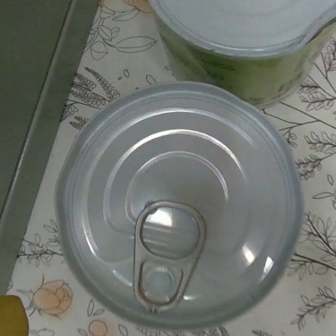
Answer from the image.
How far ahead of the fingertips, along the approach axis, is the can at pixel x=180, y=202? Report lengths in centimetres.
2.3 cm

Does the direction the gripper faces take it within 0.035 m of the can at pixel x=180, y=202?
Yes

